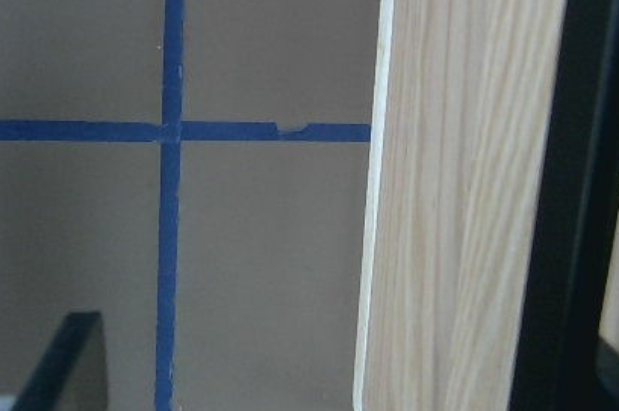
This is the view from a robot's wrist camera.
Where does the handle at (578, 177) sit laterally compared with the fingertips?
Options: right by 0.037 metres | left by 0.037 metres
right by 0.037 metres
